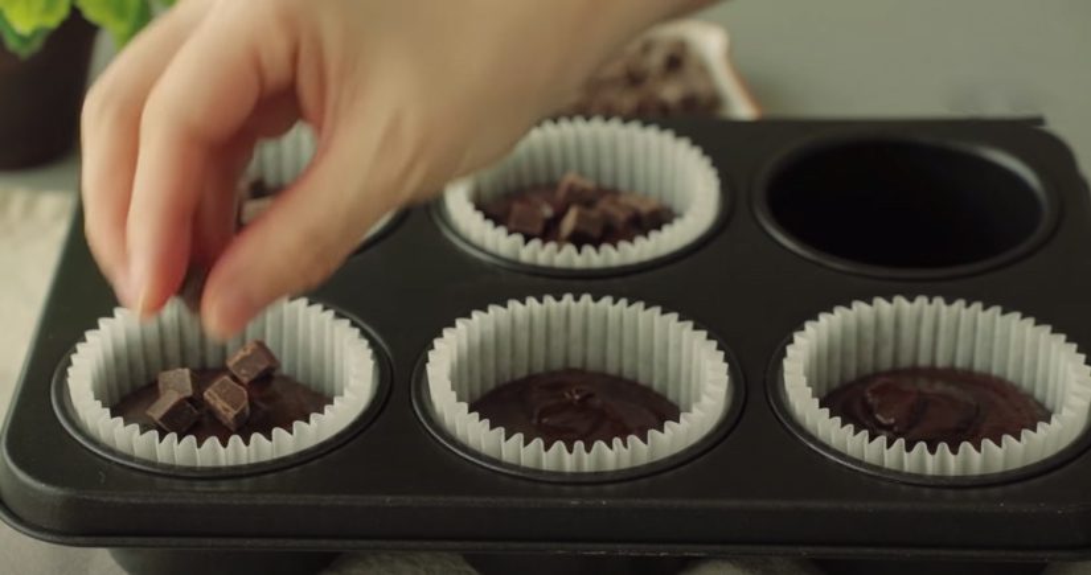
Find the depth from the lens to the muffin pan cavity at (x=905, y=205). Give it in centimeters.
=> That's 68.5 centimeters.
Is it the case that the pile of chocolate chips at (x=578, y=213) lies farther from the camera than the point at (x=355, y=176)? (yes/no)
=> Yes.
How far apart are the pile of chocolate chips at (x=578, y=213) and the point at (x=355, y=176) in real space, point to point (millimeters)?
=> Roughly 144 millimeters.
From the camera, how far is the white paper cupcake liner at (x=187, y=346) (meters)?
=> Maybe 0.622 meters.
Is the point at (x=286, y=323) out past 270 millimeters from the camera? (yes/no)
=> Yes.
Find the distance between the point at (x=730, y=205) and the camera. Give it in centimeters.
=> It's about 65.1 centimeters away.
